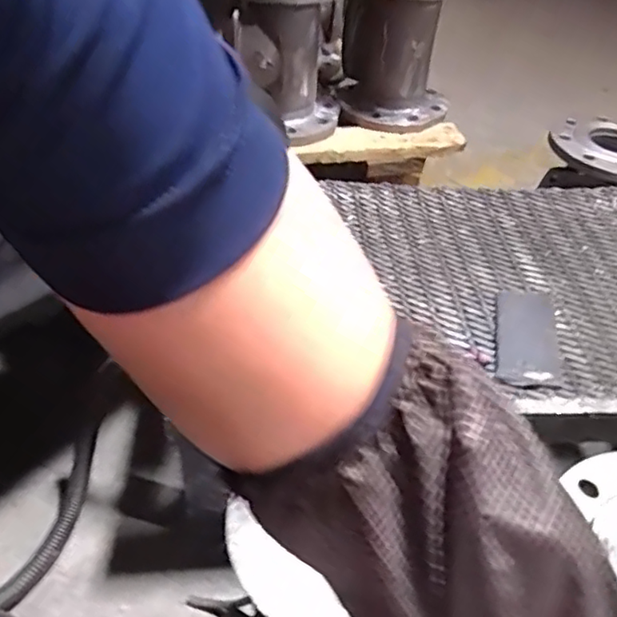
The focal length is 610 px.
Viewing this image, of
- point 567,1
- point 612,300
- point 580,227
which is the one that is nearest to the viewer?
point 612,300

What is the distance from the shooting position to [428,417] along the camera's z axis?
7.67 inches

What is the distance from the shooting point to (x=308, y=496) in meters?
0.197

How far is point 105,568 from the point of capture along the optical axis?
2.051 feet

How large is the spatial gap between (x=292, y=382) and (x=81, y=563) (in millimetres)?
560

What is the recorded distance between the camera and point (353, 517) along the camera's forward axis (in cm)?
19.3

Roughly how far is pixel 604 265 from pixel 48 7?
71.9 cm

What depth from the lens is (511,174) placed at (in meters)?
1.243

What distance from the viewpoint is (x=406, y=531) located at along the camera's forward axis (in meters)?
0.197

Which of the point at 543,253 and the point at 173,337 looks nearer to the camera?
the point at 173,337

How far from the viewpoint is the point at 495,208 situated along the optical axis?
79.6 centimetres

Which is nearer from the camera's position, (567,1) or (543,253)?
(543,253)

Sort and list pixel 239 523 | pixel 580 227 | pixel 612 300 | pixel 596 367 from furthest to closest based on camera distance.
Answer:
pixel 580 227 → pixel 612 300 → pixel 596 367 → pixel 239 523

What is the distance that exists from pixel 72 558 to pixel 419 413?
0.564m

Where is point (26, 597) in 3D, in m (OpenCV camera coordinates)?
(-0.269, 0.276, 0.585)

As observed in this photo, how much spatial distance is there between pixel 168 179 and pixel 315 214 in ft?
0.171

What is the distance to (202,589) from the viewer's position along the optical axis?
60.1cm

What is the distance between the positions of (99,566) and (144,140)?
0.594m

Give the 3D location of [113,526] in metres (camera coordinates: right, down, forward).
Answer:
(-0.209, 0.235, 0.658)

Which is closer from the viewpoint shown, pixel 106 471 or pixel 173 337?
pixel 173 337

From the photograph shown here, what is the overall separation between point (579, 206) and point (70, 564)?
751 millimetres

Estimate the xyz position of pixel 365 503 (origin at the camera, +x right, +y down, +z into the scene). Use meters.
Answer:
(0.018, 0.062, 0.191)

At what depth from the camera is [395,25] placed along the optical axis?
917mm
